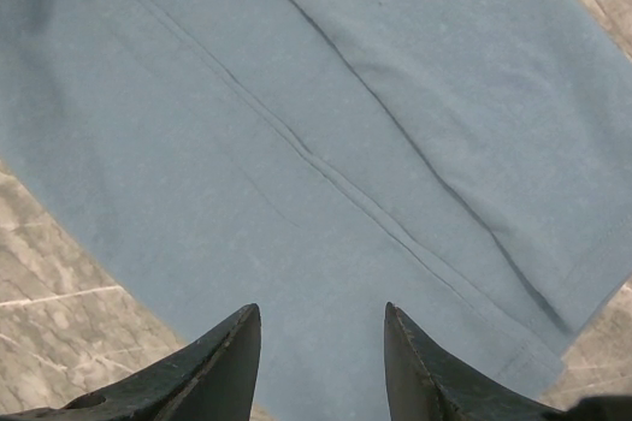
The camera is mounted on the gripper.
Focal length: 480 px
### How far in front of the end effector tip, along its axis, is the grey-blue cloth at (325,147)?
12.4 cm.

